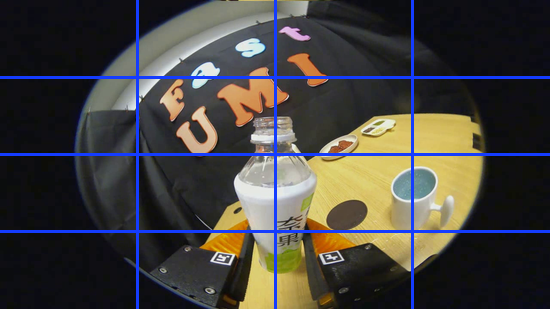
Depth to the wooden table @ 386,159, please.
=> 33.5 cm
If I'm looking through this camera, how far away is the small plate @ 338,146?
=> 64.0 cm
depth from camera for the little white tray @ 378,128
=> 53.6 cm
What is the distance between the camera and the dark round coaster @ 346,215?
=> 25.9 cm
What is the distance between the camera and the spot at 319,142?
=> 76.7 cm
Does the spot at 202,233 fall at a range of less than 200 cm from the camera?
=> yes
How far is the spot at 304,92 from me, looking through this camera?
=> 70.5 cm
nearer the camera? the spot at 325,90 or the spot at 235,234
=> the spot at 235,234
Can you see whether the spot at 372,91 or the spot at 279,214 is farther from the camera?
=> the spot at 372,91
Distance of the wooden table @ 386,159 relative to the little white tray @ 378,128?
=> 30.5 cm
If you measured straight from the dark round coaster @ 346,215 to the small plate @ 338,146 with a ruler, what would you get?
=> 46.0 cm
